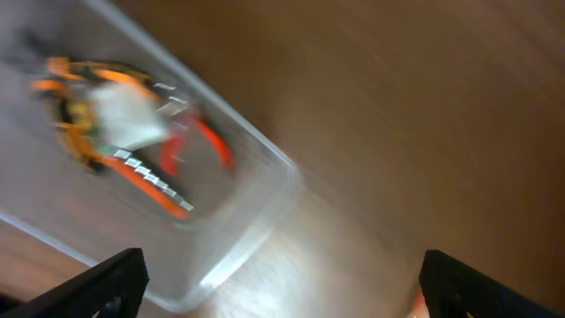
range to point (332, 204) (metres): 0.38
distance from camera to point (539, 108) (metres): 0.39
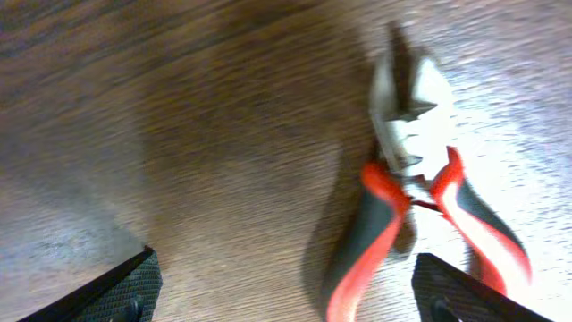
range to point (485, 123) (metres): 0.08
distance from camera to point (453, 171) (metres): 0.07
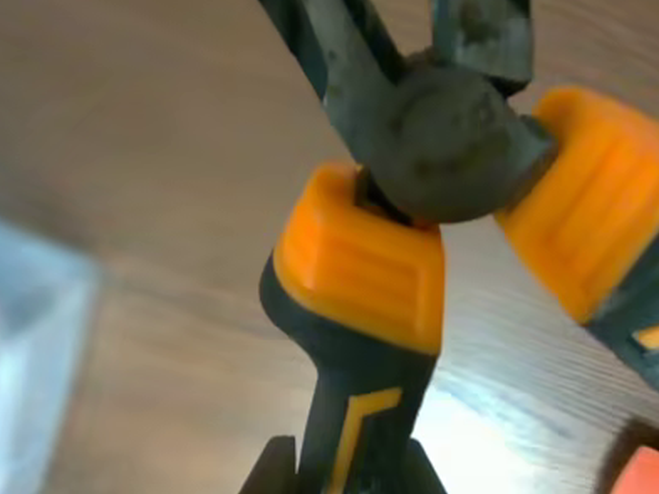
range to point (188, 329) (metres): 0.29
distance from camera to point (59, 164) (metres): 0.27
